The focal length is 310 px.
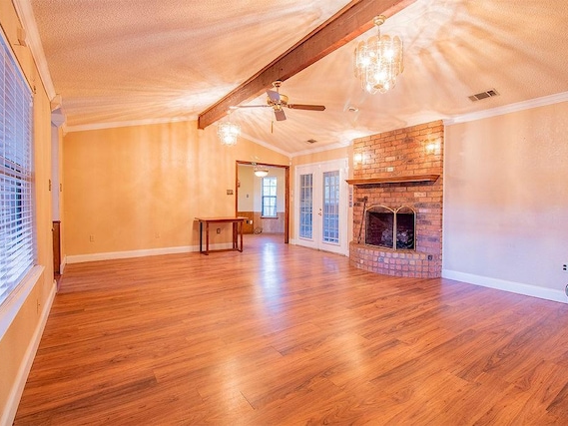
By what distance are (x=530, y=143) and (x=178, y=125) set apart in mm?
6203

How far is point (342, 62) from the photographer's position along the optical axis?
3444 mm

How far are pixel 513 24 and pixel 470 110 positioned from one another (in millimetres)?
1875

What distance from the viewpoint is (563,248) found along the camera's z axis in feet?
11.5

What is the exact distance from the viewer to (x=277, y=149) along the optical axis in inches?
315

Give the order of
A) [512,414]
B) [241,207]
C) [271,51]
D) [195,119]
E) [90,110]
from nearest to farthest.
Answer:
[512,414], [271,51], [90,110], [195,119], [241,207]

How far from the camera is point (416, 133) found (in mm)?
4932

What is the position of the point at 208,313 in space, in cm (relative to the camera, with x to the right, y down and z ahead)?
(-78, 104, 318)

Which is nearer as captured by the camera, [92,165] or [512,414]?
[512,414]

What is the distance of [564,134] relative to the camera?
3.49m

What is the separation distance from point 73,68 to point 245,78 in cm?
193

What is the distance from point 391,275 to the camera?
4729mm

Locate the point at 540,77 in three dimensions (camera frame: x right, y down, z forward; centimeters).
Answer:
(278, -147, 320)

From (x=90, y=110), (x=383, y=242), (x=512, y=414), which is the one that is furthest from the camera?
(x=383, y=242)

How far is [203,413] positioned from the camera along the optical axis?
67.1 inches

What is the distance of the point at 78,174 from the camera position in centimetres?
572

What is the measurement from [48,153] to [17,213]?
1.49 meters

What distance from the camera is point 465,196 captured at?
4406 millimetres

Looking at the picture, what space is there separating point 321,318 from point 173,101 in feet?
13.3

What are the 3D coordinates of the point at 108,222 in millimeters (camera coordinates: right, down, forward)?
(-3355, 192, 6006)

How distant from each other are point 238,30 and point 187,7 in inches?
22.3

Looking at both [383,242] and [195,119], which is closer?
[383,242]
